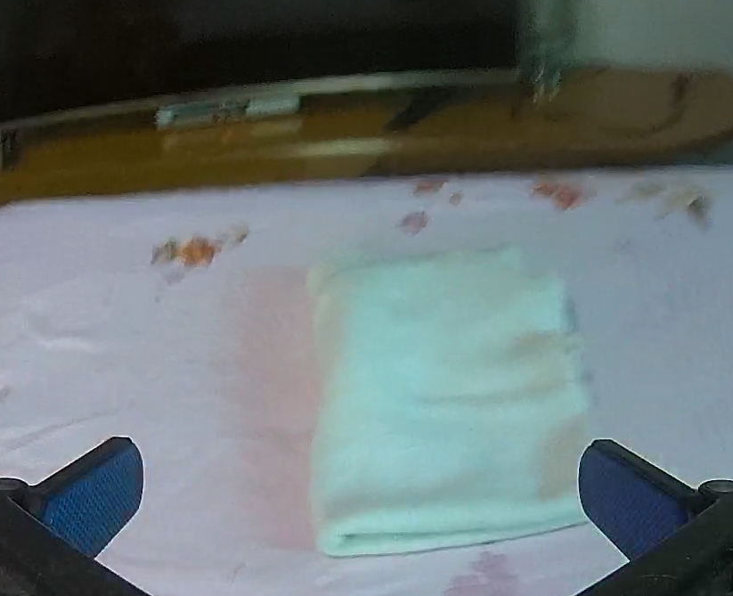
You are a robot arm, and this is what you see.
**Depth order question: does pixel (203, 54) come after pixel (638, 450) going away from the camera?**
yes

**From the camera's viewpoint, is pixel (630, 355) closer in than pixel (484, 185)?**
yes

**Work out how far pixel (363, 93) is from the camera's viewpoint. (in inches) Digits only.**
48

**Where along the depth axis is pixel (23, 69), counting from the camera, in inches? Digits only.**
45

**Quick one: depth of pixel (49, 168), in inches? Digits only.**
46

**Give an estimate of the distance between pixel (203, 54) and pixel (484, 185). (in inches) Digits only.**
26

